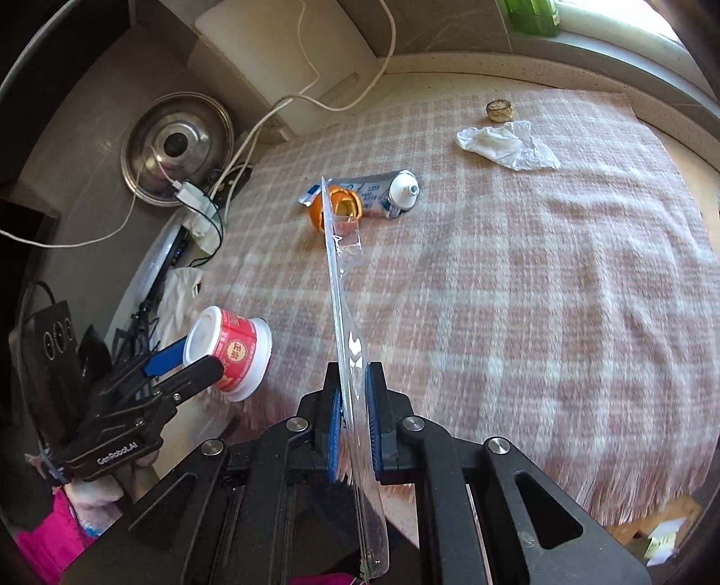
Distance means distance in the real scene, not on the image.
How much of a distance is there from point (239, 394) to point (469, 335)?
0.559 ft

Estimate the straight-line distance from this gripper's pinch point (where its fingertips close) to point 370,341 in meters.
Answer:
0.09

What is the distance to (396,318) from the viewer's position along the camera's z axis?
0.21m

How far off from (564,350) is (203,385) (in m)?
0.23

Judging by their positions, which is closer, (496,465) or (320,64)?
(496,465)

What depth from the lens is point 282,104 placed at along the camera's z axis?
0.37 meters

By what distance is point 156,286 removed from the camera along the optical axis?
0.45 meters

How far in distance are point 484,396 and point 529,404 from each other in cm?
3.1

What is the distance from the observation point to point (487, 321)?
0.572ft

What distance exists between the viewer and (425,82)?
1.288ft

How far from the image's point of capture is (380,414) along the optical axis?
85 millimetres

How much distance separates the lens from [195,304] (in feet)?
1.22

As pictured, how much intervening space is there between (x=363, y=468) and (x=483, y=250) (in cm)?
17.6

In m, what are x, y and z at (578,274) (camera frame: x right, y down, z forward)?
(0.158, -0.018, 0.149)

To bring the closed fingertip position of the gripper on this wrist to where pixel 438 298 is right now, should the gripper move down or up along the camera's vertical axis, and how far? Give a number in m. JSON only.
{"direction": "up", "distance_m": 0.038}

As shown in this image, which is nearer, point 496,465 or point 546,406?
point 496,465

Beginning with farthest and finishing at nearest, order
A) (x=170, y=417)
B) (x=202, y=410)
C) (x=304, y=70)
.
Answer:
(x=304, y=70) → (x=202, y=410) → (x=170, y=417)

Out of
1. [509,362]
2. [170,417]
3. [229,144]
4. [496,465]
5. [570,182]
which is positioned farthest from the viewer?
[229,144]

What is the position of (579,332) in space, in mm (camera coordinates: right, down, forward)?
(145, 21, 135)

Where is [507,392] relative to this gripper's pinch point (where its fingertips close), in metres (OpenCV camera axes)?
(0.093, 0.021, 0.017)

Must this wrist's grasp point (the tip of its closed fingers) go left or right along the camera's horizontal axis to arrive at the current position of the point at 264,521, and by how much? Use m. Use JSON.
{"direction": "left", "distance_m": 0.021}

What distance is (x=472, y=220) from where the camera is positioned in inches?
8.46

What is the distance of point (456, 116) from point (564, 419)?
0.36 m

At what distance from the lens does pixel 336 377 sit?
0.11 metres

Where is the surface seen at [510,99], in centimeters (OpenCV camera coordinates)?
(21.1, -27.3, 26.0)

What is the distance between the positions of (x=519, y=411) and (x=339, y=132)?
0.45 meters

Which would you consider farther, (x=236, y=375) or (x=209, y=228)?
(x=209, y=228)
